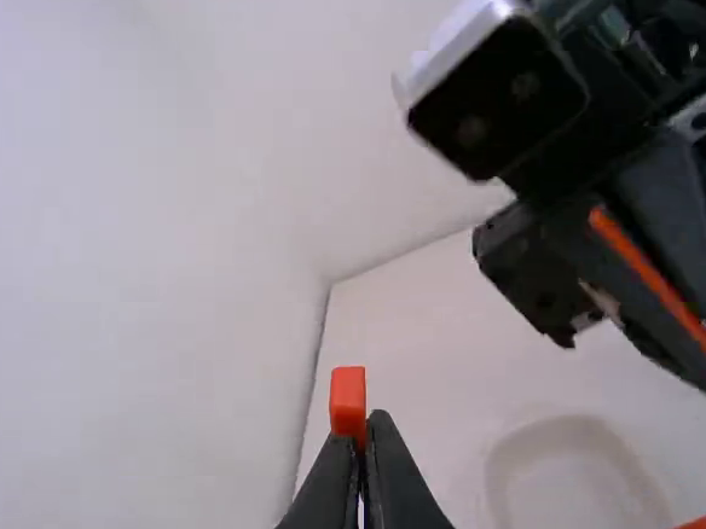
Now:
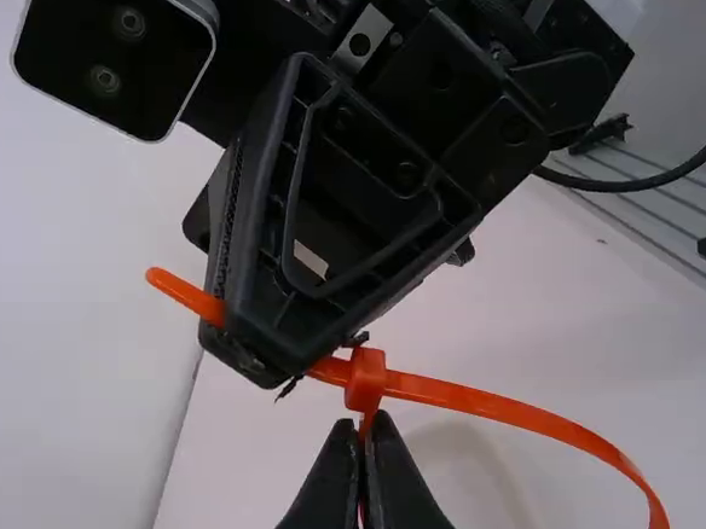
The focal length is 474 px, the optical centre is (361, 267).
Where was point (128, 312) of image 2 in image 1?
[263, 302]
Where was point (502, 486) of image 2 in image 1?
[635, 477]
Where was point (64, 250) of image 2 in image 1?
[213, 248]
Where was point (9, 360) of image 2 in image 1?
[183, 344]
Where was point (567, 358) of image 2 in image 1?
hidden
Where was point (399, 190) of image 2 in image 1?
moved
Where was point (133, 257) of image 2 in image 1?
[263, 252]
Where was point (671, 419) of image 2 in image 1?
out of view
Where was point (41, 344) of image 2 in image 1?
[204, 331]
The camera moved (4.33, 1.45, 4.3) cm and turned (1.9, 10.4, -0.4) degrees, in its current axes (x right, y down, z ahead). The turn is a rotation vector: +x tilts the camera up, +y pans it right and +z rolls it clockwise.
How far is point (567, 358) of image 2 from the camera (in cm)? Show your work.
Same point in image 1: hidden, so can't triangulate
Depth: about 50.2 cm
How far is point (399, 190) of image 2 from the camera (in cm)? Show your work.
Same point in image 1: it moved, so can't triangulate
Depth: about 12.5 cm
